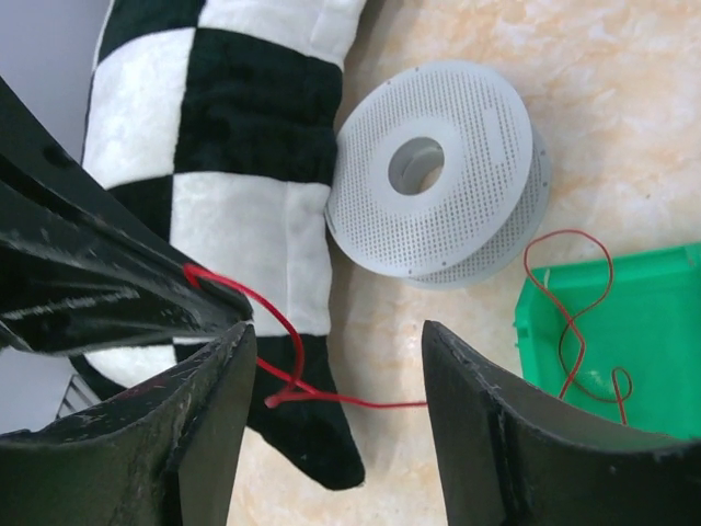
**Question:** Does point (601, 426) or point (128, 382) sit farther from the camera?
**Answer:** point (128, 382)

**Question:** Does point (119, 460) or point (411, 312) sit farther from the camera?
**Answer:** point (411, 312)

**Question:** Does point (543, 282) or point (42, 322) sit farther from the camera?
**Answer:** point (543, 282)

**Question:** Straight-line distance, point (411, 312) to point (601, 426), in cm?
**Answer:** 39.0

**Question:** Camera distance of point (93, 218), in cm?
**Answer:** 15.0

**Question:** Distance, point (128, 382) to point (42, 322), in cm?
**Answer:** 33.9

